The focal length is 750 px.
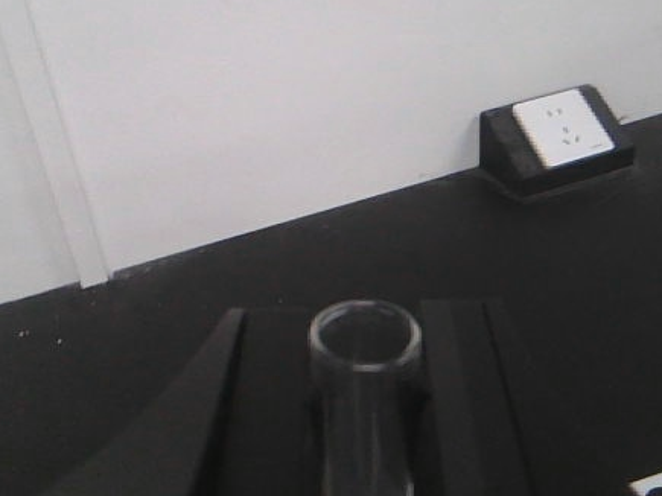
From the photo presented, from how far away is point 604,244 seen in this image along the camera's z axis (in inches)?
27.77

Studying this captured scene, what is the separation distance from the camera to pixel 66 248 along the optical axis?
720 mm

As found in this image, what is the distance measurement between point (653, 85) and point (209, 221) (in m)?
0.558

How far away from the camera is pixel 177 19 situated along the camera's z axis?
64.7 centimetres

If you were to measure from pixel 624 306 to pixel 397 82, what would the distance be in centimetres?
31.0

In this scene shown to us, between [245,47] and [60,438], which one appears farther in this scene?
[245,47]

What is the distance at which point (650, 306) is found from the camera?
627 mm

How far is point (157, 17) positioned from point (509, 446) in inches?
24.45

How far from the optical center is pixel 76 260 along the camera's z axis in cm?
72.3

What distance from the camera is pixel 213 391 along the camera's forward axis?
9.5 cm

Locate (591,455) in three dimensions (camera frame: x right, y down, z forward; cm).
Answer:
(2.9, 2.3, 8.5)

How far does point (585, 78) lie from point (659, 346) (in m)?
0.376

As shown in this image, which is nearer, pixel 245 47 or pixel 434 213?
pixel 245 47

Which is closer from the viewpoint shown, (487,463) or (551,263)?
(487,463)

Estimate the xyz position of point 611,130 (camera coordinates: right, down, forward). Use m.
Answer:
(0.308, -0.129, 0.805)

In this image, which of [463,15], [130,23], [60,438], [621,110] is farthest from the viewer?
[621,110]

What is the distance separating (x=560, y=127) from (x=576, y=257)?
0.177 m

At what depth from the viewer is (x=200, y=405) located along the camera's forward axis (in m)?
0.092

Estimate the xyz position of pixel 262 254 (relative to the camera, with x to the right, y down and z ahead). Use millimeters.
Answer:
(-67, 7, 749)

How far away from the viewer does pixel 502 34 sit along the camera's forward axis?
775 millimetres

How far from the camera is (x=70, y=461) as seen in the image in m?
0.560

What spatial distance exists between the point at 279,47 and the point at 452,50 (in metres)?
0.190

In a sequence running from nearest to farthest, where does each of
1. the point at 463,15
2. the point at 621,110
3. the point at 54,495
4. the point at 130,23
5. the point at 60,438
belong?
the point at 54,495 < the point at 60,438 < the point at 130,23 < the point at 463,15 < the point at 621,110
